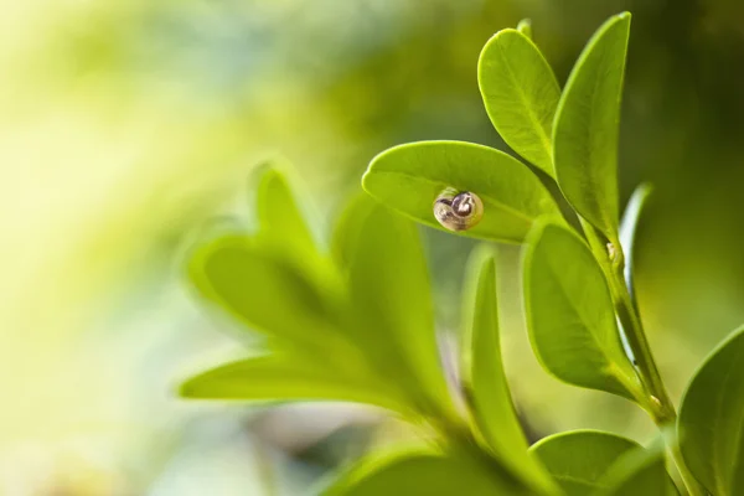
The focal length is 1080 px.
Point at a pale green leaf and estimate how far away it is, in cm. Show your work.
Position in the image: (292, 382)
Opposite edges: (185, 382), (401, 392)
Size in the image = √((401 - 185)² + (392 - 382)²) = 216 px
Physical size ≈ 2.2 cm
Depth = focal length × physical size / size in the image = 1080 × 2.2 / 216 = 11.0 cm
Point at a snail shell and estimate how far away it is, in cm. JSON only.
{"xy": [458, 210], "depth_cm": 9.3}
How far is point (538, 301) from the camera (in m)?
0.083
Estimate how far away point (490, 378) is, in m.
0.085
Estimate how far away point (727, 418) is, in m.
0.084
